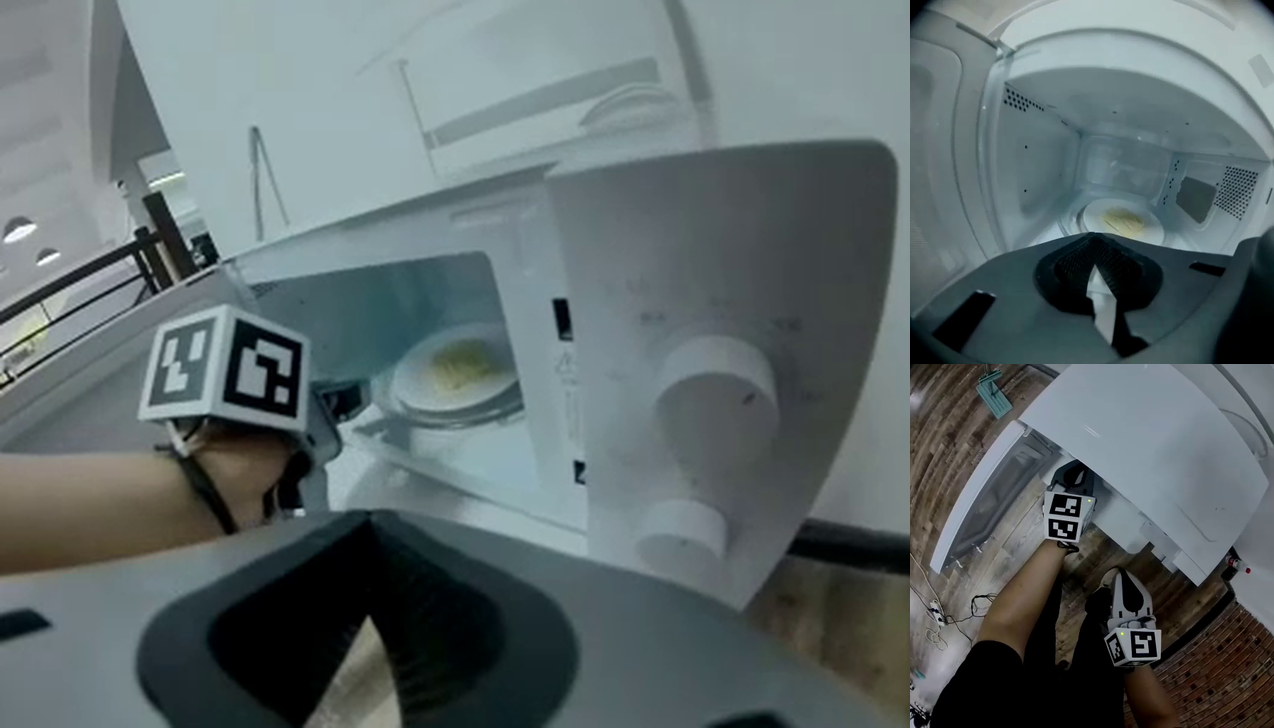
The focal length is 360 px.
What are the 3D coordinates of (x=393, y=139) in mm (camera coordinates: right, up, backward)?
(-86, 359, -512)

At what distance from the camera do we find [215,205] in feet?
3.312

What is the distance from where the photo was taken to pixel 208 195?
3.307 feet

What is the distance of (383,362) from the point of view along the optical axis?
0.465 m

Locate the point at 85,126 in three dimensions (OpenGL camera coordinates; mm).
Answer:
(-2849, 1881, -1584)

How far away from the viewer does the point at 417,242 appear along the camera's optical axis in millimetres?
170

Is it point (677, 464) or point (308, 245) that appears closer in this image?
point (677, 464)

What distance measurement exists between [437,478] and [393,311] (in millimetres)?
230

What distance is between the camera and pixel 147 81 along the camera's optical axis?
82.1 cm

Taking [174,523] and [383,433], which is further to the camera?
[383,433]

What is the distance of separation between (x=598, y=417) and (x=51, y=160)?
6360 millimetres

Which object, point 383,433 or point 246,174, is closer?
point 383,433

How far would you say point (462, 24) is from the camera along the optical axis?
33.8 centimetres

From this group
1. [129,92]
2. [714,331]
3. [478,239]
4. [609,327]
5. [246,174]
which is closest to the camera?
[714,331]

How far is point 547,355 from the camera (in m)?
0.174

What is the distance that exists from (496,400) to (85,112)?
340.6 centimetres

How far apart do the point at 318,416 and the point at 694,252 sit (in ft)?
0.733

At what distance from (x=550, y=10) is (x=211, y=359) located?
44.6 cm

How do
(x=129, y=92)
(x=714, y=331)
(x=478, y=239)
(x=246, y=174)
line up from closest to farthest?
1. (x=714, y=331)
2. (x=478, y=239)
3. (x=246, y=174)
4. (x=129, y=92)

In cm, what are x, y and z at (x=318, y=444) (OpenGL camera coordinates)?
(-8.8, -5.5, -22.7)

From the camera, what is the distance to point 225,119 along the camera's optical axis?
0.716 meters

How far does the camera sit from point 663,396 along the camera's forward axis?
11.7 centimetres

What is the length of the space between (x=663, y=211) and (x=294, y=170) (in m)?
0.822
